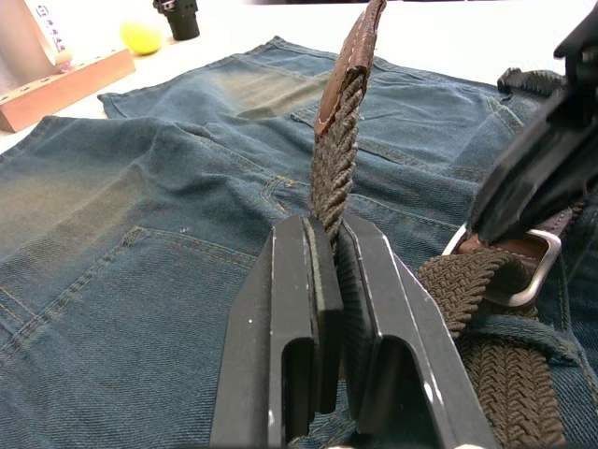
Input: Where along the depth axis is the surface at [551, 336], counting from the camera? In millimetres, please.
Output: ~140 millimetres
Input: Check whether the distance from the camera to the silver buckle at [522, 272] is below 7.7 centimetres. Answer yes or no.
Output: No
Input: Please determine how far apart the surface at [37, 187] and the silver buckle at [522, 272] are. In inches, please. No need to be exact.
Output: ~14 inches
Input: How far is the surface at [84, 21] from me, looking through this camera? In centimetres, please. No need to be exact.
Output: ~57 centimetres
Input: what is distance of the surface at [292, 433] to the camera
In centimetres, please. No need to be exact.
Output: ~6 centimetres
